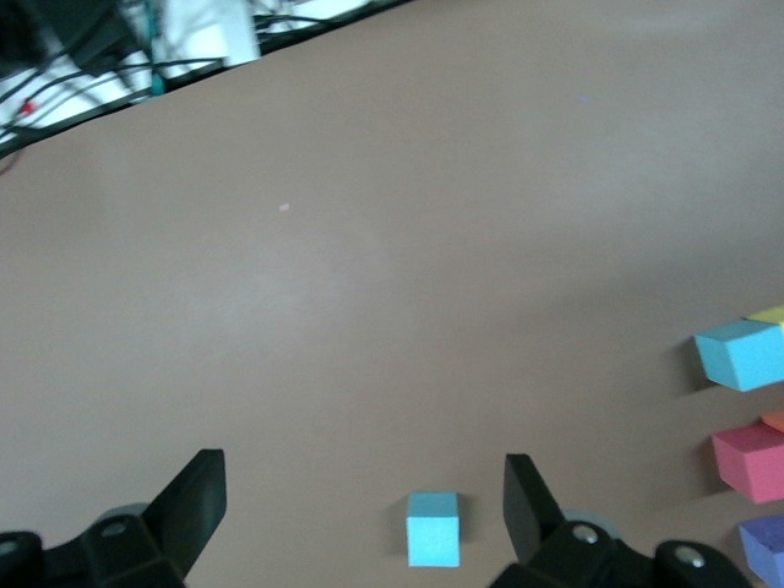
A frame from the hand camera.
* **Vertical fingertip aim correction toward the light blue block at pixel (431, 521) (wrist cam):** Down
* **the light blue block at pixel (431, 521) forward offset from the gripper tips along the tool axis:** 368 millimetres
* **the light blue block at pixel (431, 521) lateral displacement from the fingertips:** Right by 52 millimetres
